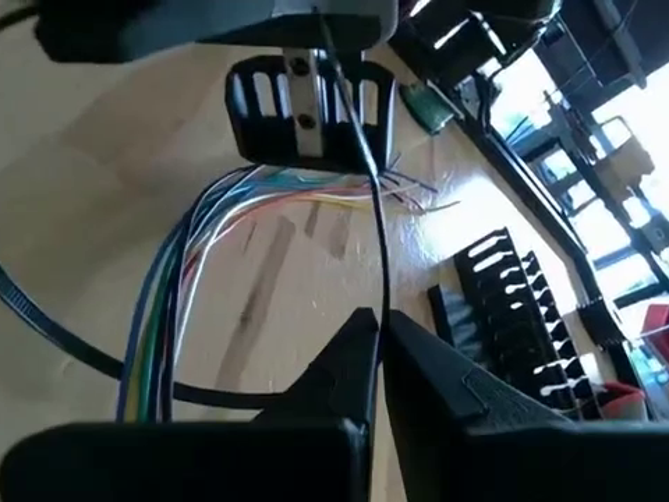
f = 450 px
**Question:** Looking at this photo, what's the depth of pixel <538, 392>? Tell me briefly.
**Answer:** Roughly 27 cm.

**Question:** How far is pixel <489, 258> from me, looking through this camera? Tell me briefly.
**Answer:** Pixel <489, 258> sits about 34 cm away.

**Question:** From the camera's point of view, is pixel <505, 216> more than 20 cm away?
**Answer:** yes

